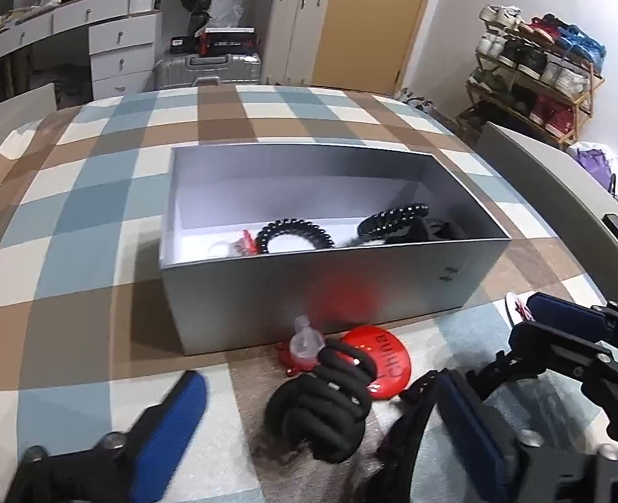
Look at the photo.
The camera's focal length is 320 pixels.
1. At which pixel can you see a grey cardboard box, and how far away, in cm? Don't guess: give 'N/A' if it isn't shown.
(321,294), 14.1 centimetres
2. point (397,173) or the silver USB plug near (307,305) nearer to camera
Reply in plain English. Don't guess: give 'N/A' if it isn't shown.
N/A
3. Estimate the camera's range to the round red badge. Reply in plain English. Don't guess: give 'N/A' if it isn't shown.
In camera coordinates, the round red badge has a depth of 15.2 centimetres.
